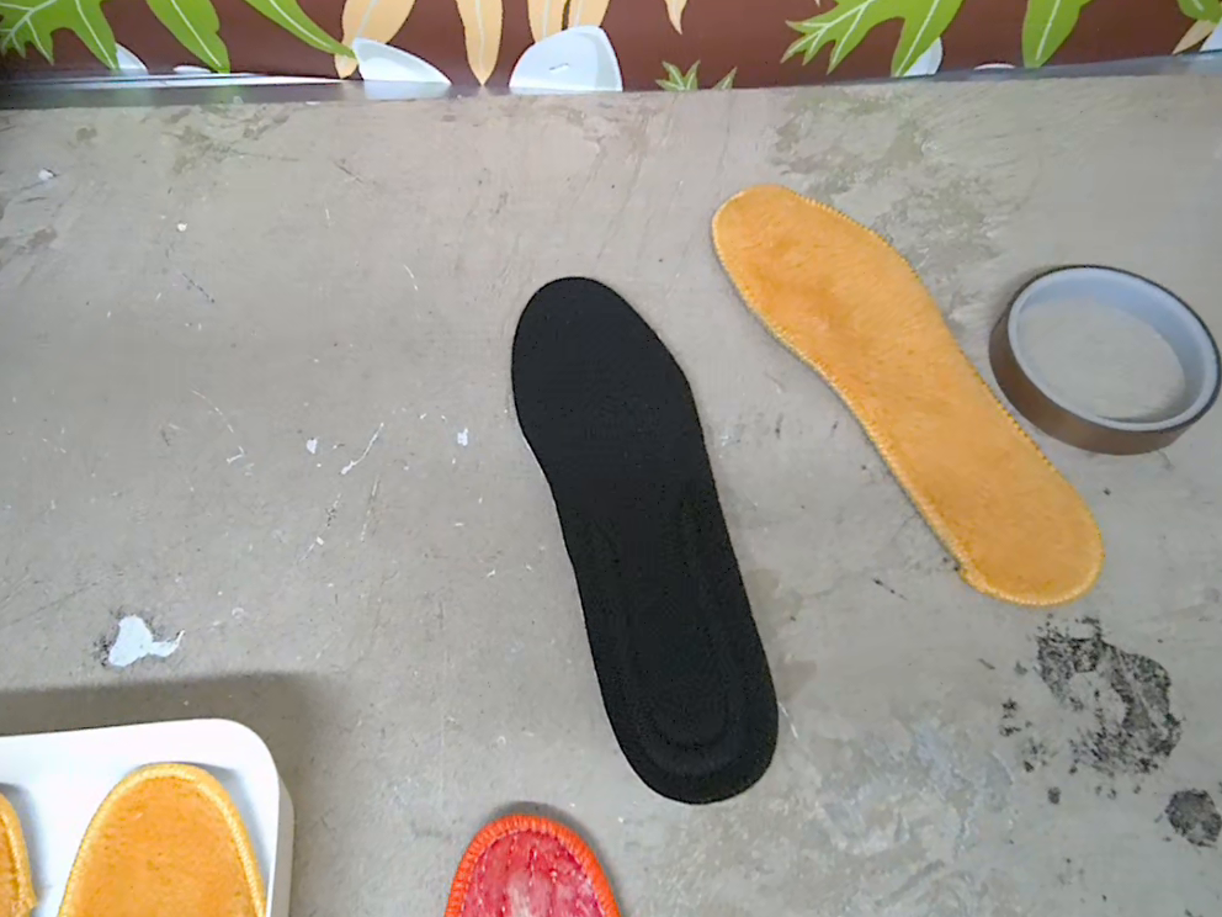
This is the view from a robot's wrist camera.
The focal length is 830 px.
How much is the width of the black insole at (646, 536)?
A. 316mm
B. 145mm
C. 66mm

C

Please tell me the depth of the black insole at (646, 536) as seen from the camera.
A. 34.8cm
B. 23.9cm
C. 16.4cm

A

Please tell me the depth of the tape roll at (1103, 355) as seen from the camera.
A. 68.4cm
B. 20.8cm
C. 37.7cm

C

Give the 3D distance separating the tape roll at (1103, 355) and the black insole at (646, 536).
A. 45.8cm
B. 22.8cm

B

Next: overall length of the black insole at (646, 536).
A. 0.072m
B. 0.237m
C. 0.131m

B

